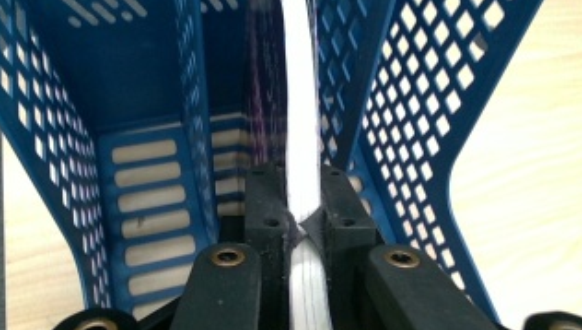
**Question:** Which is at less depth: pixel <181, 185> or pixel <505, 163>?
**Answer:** pixel <181, 185>

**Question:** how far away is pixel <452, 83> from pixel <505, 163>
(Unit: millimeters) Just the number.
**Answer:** 207

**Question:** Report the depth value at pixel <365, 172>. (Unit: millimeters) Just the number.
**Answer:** 395

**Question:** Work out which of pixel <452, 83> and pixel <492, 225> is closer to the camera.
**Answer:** pixel <452, 83>

